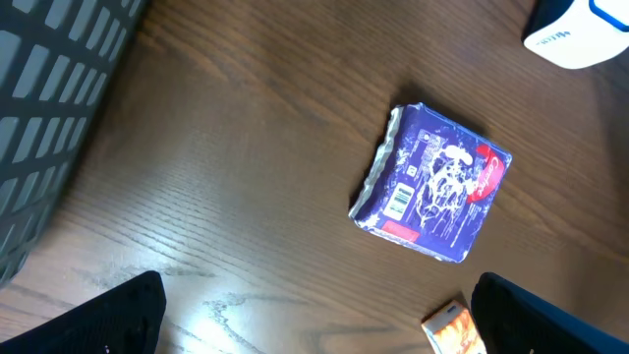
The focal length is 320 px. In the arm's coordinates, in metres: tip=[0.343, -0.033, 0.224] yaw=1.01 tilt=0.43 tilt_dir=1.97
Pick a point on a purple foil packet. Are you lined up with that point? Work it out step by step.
Purple foil packet: at (439, 167)
Spot straight below the gripper: (256, 187)
Gap right in the picture ≈ 0.165 m
Gap up in the picture ≈ 0.022 m
Picture right, in the arm's axes = (cos(yaw), sin(yaw)) = (cos(1.01), sin(1.01)) = (0.532, 0.847)
Picture up, in the arm's axes = (-sin(yaw), cos(yaw)) = (-0.847, 0.532)
Move = gap right × picture right + gap up × picture up = 0.165 × (0.532, 0.847) + 0.022 × (-0.847, 0.532) = (0.069, 0.151) m
New position = tip + move = (0.343, -0.033) + (0.069, 0.151) = (0.412, 0.118) m
Distance to move = √(0.069² + 0.151²) = 0.166 m
Lined up (within 0.02 m)? 0.166 ≥ 0.02, so no
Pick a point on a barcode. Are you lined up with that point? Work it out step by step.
Barcode: at (398, 203)
Spot straight below the gripper: (256, 187)
Gap right in the picture ≈ 0.125 m
Gap up in the picture ≈ -0.010 m
Picture right, in the arm's axes = (cos(yaw), sin(yaw)) = (cos(1.01), sin(1.01)) = (0.532, 0.847)
Picture up, in the arm's axes = (-sin(yaw), cos(yaw)) = (-0.847, 0.532)
Move = gap right × picture right + gap up × picture up = 0.125 × (0.532, 0.847) + (-0.010) × (-0.847, 0.532) = (0.075, 0.101) m
New position = tip + move = (0.343, -0.033) + (0.075, 0.101) = (0.418, 0.068) m
Distance to move = √(0.075² + 0.101²) = 0.126 m
Lined up (within 0.02 m)? 0.126 ≥ 0.02, so no
